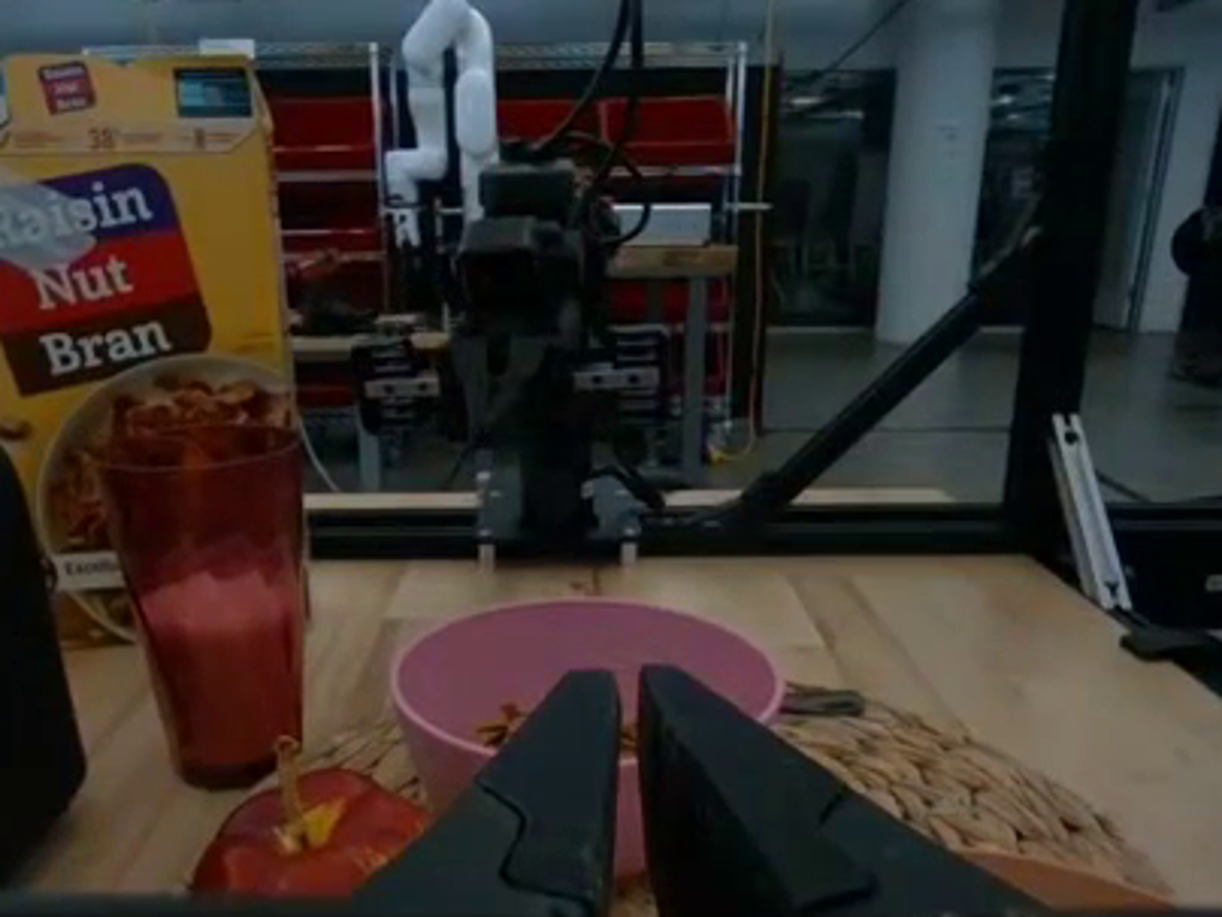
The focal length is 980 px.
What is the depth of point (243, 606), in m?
0.44
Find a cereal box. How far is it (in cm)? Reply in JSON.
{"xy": [77, 186], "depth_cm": 51.5}
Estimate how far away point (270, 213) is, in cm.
54.5
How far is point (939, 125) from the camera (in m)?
5.48
